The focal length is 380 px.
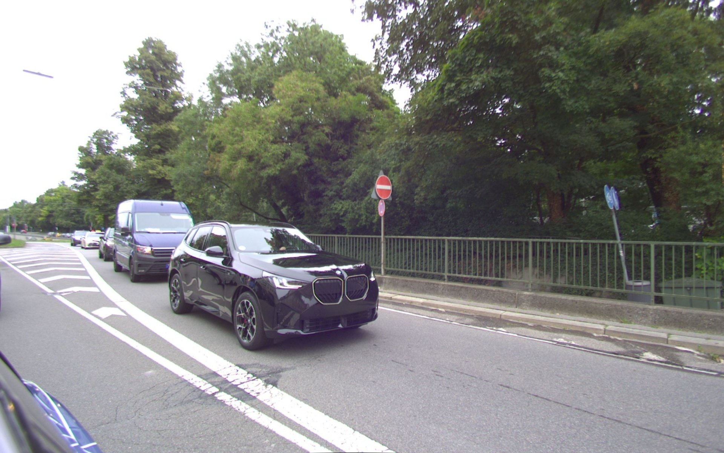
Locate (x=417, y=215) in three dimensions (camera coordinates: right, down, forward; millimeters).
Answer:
(2603, -404, 15901)

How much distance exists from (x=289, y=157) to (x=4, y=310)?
1386 cm

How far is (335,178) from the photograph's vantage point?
760 inches

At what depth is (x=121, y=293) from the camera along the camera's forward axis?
921cm

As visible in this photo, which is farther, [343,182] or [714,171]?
[343,182]

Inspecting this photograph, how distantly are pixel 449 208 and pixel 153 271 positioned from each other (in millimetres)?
10844

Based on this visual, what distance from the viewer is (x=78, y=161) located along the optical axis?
2098 inches

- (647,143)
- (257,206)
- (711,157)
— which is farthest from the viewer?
(257,206)

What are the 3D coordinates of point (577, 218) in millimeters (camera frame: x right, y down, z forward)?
(8317, -234, 14182)

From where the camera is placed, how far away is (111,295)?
8.72 m

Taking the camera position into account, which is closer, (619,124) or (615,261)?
(619,124)

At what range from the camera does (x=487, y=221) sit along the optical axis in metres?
14.2

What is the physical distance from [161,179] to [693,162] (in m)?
38.9

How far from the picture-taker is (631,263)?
36.4ft

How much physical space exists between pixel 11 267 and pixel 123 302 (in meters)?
13.8

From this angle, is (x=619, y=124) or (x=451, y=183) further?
(x=451, y=183)

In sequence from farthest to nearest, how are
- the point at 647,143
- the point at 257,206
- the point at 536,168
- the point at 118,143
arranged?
1. the point at 118,143
2. the point at 257,206
3. the point at 647,143
4. the point at 536,168

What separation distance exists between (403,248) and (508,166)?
615cm

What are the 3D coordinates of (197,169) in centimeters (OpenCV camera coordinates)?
(-1060, -358, 2502)

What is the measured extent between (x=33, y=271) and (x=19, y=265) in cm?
468

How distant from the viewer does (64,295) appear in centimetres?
878

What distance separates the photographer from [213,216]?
75210mm

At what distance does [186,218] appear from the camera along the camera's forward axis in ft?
41.8
